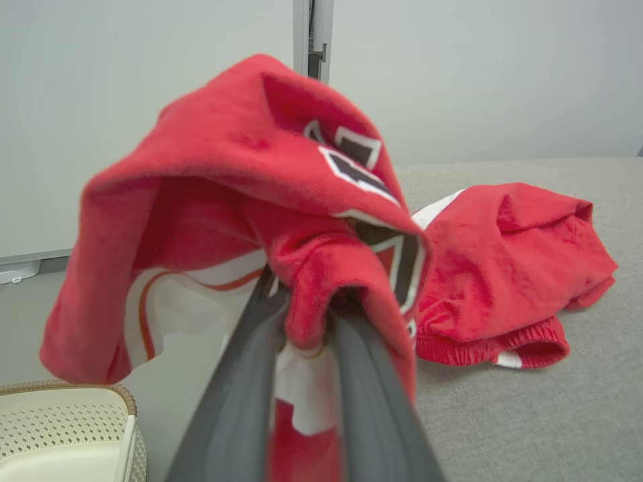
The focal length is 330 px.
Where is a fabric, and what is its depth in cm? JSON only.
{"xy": [524, 265], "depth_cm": 22.0}
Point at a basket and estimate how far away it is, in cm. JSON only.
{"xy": [41, 430], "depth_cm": 47.0}
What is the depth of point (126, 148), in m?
0.686
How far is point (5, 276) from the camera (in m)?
0.795
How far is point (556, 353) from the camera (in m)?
0.223
